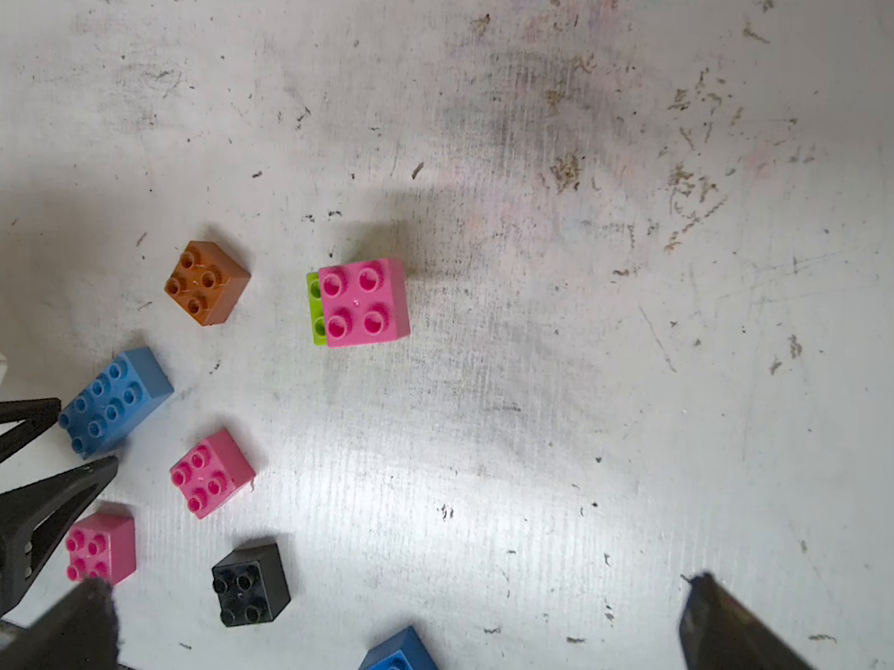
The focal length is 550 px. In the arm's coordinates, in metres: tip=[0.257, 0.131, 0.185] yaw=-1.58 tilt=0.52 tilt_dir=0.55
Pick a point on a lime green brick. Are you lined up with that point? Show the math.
Lime green brick: pixel (315, 309)
Spot straight below the gripper: (510, 406)
Error right in the picture ≈ -0.082 m
Error up in the picture ≈ 0.044 m
Picture right, in the arm's axes = (cos(yaw), sin(yaw)) = (cos(-1.58), sin(-1.58)) = (-0.009, -1.000)
Picture up, in the arm's axes = (-sin(yaw), cos(yaw)) = (1.000, -0.009)
Move = error right × picture right + error up × picture up = -0.082 × (-0.009, -1.000) + 0.044 × (1.000, -0.009) = (0.045, 0.082) m
Goal = tip + move = (0.257, 0.131) + (0.045, 0.082) = (0.302, 0.213) m
Length of the move = √(0.045² + 0.082²) = 0.094 m
Lined up (within 0.02 m)? 0.094 ≥ 0.02, so no
